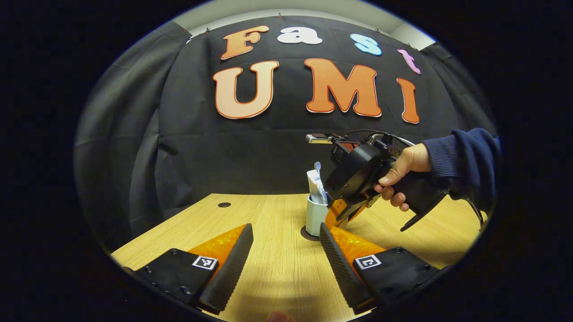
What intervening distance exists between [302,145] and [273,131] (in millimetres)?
148

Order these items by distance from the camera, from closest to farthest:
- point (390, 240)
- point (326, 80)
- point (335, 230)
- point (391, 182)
point (335, 230) < point (391, 182) < point (390, 240) < point (326, 80)

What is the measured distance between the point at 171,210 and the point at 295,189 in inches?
28.64

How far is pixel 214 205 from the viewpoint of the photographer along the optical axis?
1.814ft

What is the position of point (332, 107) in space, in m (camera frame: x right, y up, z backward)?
(0.210, 0.283, -0.568)

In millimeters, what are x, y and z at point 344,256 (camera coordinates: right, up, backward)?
(44, -81, -78)

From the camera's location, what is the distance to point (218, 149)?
0.62m

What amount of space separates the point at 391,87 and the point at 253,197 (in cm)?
102.2

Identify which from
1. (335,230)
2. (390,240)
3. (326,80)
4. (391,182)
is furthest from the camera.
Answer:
(326,80)

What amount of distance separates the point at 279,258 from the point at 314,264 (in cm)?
8.2

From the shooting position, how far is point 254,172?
0.67m

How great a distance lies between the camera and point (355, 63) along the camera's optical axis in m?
0.49

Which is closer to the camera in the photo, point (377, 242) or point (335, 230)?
point (335, 230)

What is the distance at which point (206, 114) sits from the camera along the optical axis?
582 millimetres

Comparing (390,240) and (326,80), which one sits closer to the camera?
(390,240)

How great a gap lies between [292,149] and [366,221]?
45.5 cm

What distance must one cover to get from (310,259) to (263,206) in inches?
13.76

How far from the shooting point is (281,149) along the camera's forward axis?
63.1cm

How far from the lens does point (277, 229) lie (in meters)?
0.39

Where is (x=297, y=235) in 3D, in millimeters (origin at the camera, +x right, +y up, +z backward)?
(31, -234, -352)

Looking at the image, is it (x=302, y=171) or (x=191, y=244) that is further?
(x=302, y=171)

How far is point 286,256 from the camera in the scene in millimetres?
263

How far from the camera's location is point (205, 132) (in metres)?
0.60
